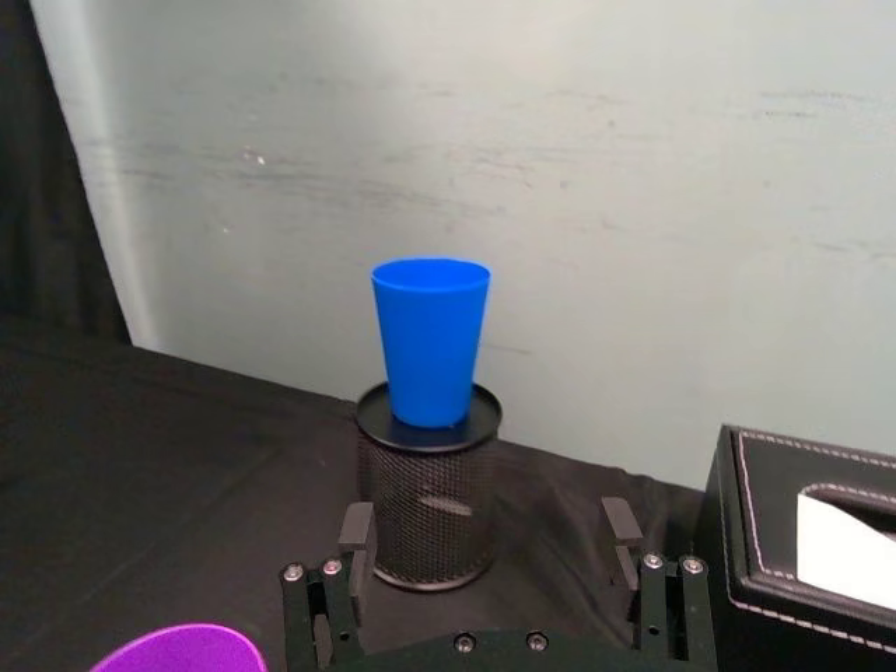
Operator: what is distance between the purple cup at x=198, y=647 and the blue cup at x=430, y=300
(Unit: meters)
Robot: 0.165m
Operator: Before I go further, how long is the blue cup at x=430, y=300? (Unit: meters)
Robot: 0.094m
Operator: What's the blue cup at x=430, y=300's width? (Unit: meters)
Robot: 0.049m
